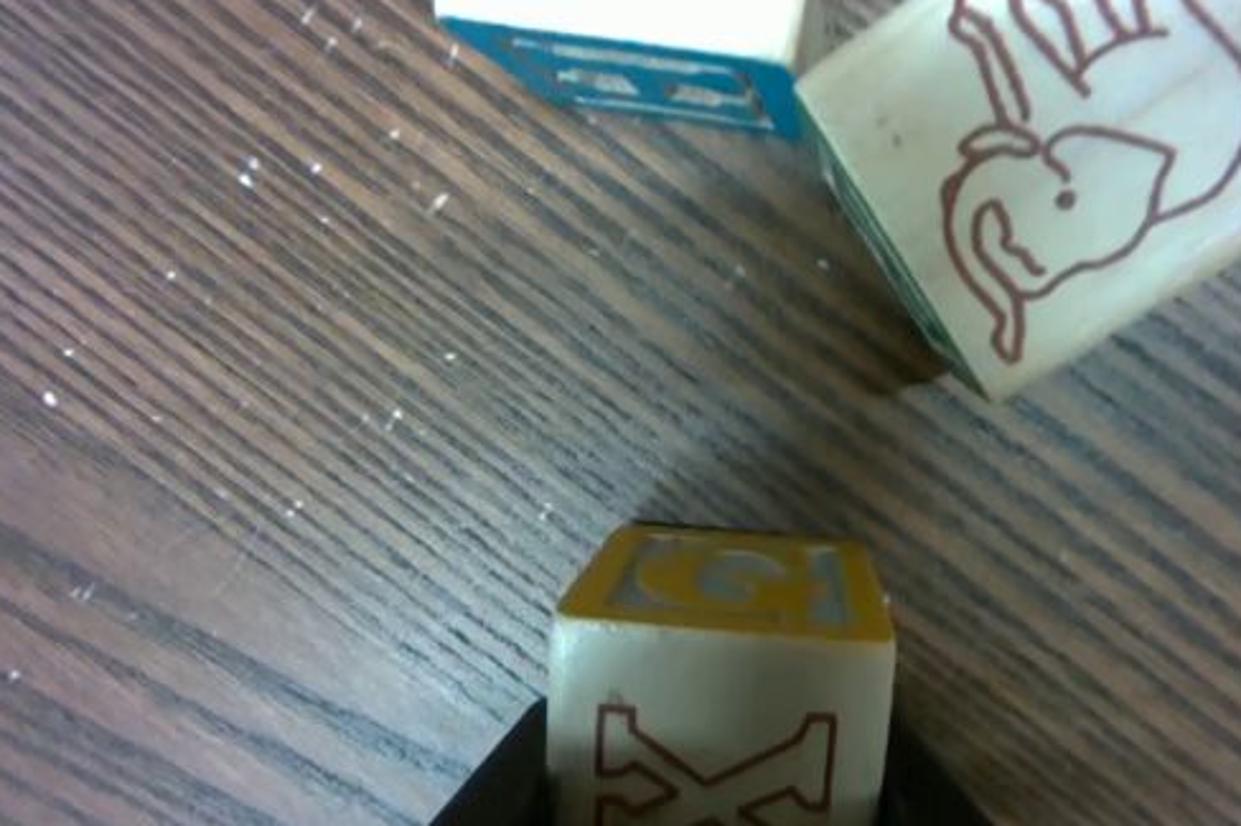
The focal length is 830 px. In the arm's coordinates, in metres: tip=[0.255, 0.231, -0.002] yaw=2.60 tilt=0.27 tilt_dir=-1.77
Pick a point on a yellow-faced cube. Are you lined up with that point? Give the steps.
Yellow-faced cube: at (720, 682)
Where the gripper would land: (735, 748)
Gap right in the image ≈ 0.001 m
Gap up in the image ≈ 0.017 m
Image right, in the arm's axes = (cos(yaw), sin(yaw)) = (cos(2.60), sin(2.60)) = (-0.857, 0.516)
Image up, in the arm's axes = (-sin(yaw), cos(yaw)) = (-0.516, -0.857)
Move = gap right · image right + gap up · image up = 0.001 · (-0.857, 0.516) + 0.017 · (-0.516, -0.857) = (-0.010, -0.014) m
Goal = tip + move = (0.255, 0.231) + (-0.010, -0.014) = (0.245, 0.217) m
Length of the move = √((-0.010)² + (-0.014)²) = 0.017 m
Lined up (within 0.02 m)? 0.017 < 0.02, so yes
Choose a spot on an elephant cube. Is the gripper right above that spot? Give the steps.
Elephant cube: at (1082, 141)
Where the gripper would land: (735, 748)
Gap right in the image ≈ 0.028 m
Gap up in the image ≈ 0.062 m
Image right, in the arm's axes = (cos(yaw), sin(yaw)) = (cos(2.60), sin(2.60)) = (-0.857, 0.516)
Image up, in the arm's axes = (-sin(yaw), cos(yaw)) = (-0.516, -0.857)
Move = gap right · image right + gap up · image up = 0.028 · (-0.857, 0.516) + 0.062 · (-0.516, -0.857) = (-0.056, -0.039) m
Goal = tip + move = (0.255, 0.231) + (-0.056, -0.039) = (0.199, 0.192) m
Length of the move = √((-0.056)² + (-0.039)²) = 0.068 m
Lined up (within 0.02 m)? 0.068 ≥ 0.02, so no
